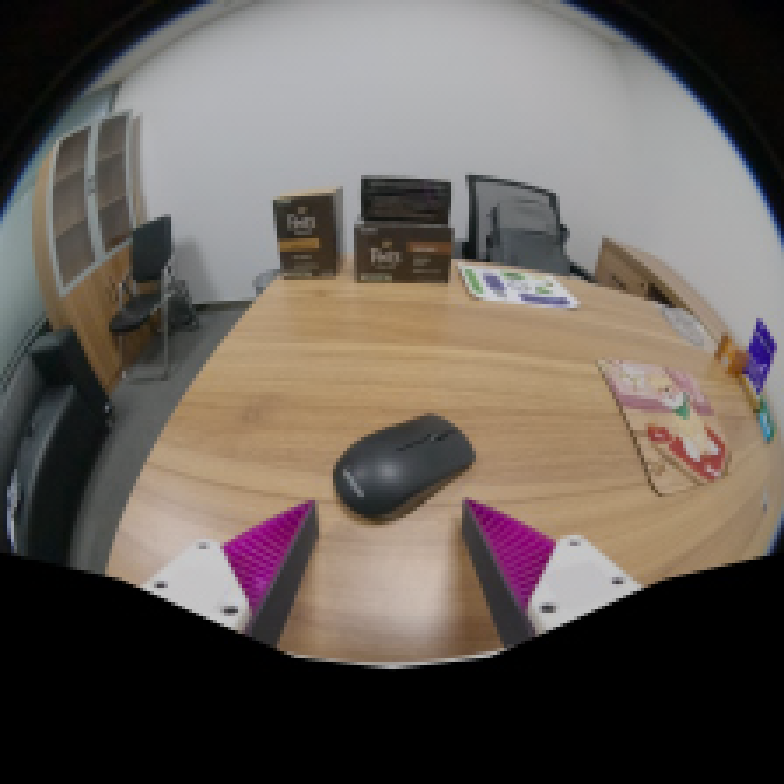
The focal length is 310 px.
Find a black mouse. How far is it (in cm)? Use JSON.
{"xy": [390, 470], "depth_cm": 19.6}
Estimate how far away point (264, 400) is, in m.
0.279
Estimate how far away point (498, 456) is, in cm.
23.8
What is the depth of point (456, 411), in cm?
27.3
